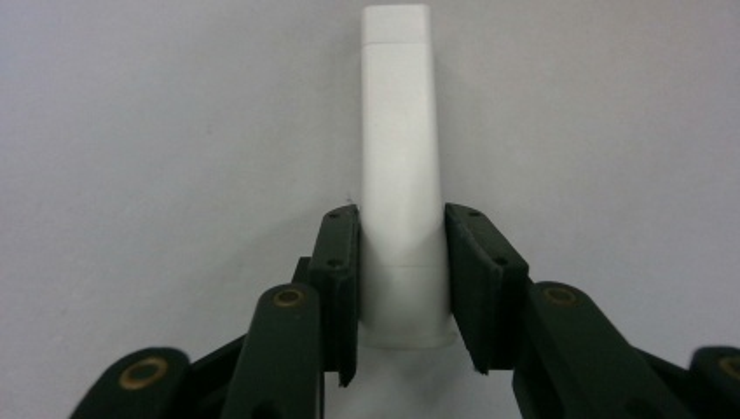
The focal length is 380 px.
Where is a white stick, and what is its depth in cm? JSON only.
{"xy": [404, 288], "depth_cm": 7.6}
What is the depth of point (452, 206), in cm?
8.7
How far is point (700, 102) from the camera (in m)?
0.12
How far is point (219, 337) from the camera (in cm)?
10.7
